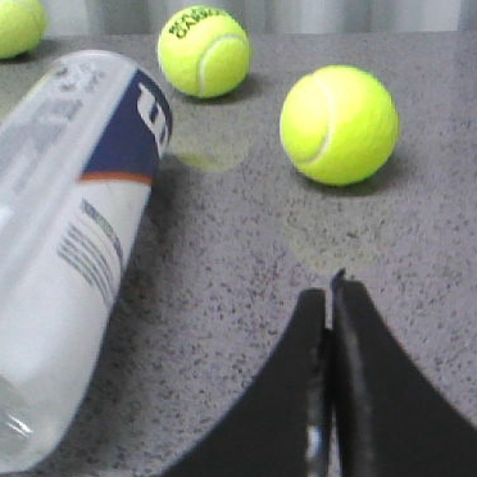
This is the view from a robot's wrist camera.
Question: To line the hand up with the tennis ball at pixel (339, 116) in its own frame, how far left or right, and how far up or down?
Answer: right by 0.4 centimetres, then down by 2.4 centimetres

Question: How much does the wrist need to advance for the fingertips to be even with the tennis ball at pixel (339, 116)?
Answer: 22.0 centimetres

